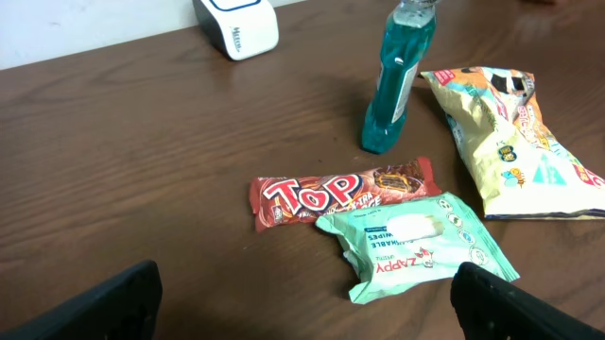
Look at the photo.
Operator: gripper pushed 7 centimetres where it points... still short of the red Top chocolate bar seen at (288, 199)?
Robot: yes
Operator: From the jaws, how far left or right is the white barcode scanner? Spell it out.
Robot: left: nine centimetres
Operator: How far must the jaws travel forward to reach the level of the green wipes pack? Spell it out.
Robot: ten centimetres
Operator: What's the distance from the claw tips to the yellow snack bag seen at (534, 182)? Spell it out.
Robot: twenty-four centimetres
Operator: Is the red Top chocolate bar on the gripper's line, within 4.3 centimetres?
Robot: no
